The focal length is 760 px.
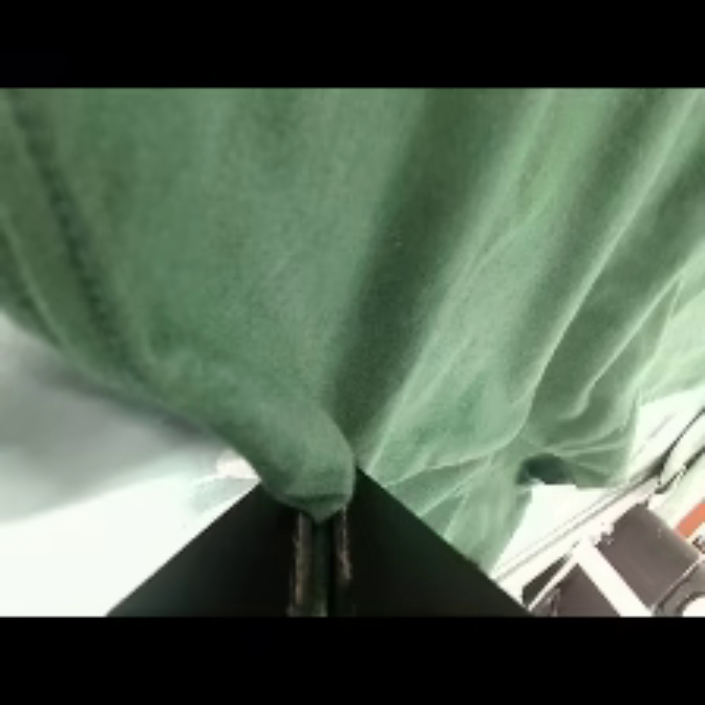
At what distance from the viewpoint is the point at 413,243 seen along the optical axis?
5.21 inches

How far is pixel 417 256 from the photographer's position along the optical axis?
134mm

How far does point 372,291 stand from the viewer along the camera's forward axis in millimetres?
138

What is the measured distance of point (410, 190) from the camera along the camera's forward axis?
0.125m

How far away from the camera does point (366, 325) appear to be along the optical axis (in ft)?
0.468

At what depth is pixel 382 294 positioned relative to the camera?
13.9 centimetres
